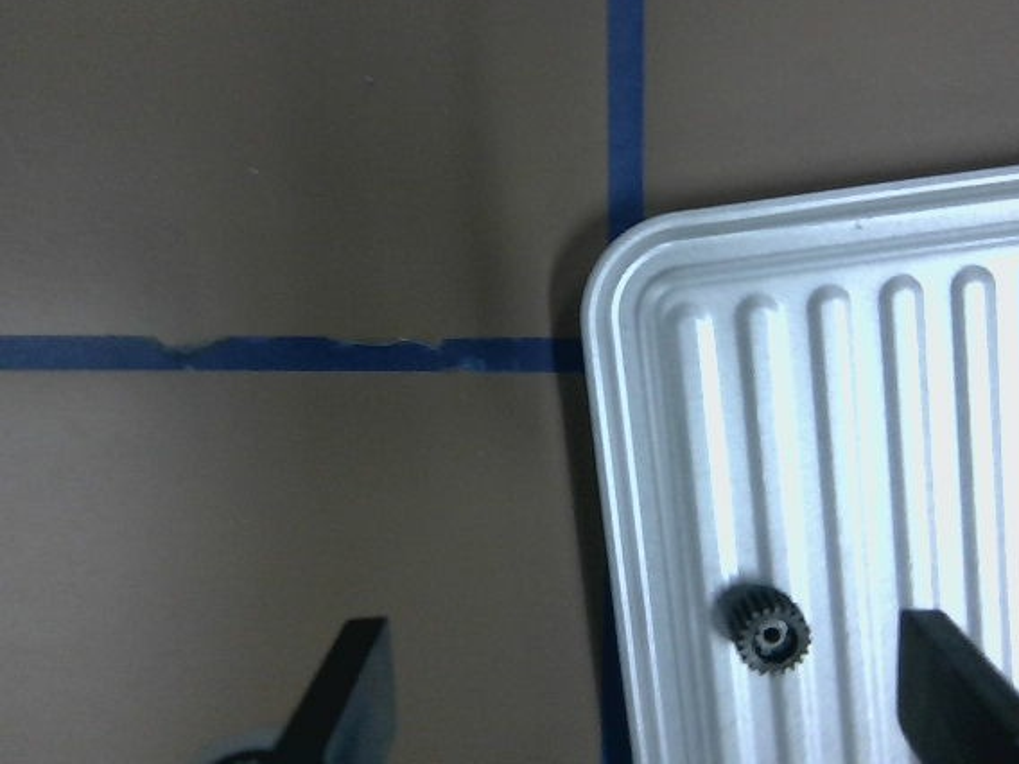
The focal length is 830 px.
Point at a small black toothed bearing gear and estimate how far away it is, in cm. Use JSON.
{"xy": [766, 625], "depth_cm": 24.0}
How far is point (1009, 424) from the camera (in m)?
0.243
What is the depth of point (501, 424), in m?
0.242
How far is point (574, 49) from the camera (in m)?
0.228
